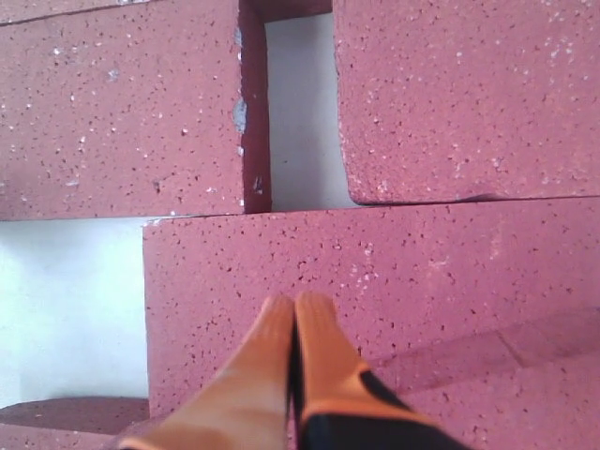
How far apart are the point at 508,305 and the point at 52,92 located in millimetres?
277

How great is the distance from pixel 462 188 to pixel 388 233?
0.041 metres

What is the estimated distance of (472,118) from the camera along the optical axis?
0.219 m

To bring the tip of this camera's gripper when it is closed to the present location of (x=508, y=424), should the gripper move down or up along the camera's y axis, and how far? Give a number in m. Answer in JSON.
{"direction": "down", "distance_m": 0.046}

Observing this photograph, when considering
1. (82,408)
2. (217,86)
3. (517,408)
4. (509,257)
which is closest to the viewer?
(517,408)

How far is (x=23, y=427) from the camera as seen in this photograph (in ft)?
0.926

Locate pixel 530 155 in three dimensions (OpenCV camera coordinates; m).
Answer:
(0.105, -0.023, 0.212)

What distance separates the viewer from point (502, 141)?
0.706 ft

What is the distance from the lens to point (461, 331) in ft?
0.718

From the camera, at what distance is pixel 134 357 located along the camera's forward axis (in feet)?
1.041

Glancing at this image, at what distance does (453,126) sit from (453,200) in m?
0.035

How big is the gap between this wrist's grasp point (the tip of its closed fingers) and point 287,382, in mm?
38

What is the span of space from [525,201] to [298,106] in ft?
0.458

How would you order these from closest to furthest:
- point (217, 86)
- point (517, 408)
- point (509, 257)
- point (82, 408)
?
point (517, 408), point (509, 257), point (217, 86), point (82, 408)

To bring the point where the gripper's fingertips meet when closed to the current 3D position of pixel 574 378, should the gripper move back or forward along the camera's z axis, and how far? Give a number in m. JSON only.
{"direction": "forward", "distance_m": 0.040}

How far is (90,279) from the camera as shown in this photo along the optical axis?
327 millimetres

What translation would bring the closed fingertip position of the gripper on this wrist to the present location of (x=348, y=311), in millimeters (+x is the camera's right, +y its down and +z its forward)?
(26, 22, 112)

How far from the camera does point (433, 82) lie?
0.223m

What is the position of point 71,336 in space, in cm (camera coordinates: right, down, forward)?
(-16.1, 9.3, 33.1)

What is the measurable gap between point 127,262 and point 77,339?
0.069 meters

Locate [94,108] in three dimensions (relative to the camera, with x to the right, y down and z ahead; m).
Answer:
(-0.119, -0.056, 0.272)

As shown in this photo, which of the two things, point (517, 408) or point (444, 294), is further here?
point (444, 294)

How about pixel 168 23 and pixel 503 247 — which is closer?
pixel 503 247

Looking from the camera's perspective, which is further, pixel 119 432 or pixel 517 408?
pixel 119 432

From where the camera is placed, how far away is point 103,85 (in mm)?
270

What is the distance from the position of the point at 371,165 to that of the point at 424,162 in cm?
2.5

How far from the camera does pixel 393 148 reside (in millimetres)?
228
